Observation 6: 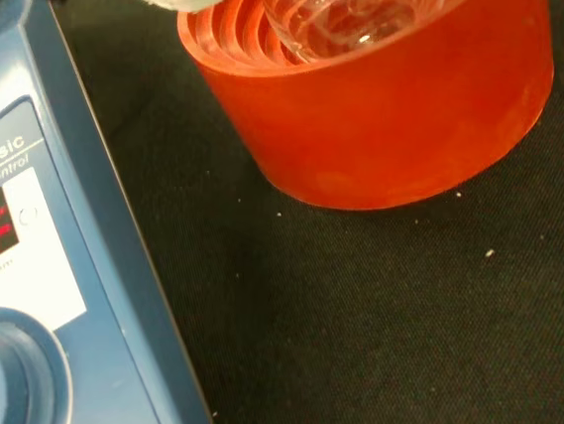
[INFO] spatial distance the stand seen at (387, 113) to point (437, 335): 0.051 m.
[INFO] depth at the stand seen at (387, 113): 0.137 m.
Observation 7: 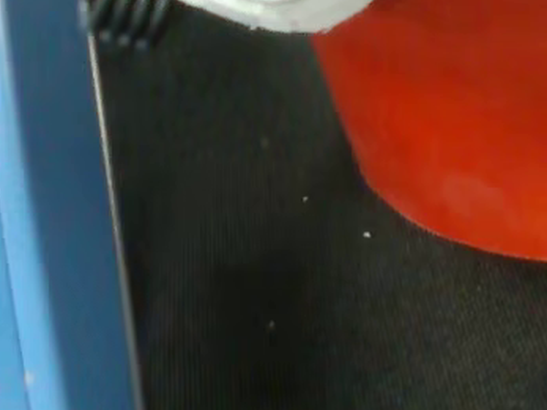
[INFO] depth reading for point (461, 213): 0.142 m.
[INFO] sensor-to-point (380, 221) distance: 0.157 m.
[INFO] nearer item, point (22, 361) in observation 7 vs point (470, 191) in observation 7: Point (22, 361) in observation 7.
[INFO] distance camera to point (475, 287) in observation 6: 0.139 m.
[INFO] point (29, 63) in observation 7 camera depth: 0.130 m.
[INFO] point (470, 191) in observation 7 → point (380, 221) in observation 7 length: 0.023 m.
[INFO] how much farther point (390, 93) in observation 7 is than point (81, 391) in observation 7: 0.027 m.
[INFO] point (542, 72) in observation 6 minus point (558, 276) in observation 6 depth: 0.024 m.
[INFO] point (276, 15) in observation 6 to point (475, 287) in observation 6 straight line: 0.087 m.
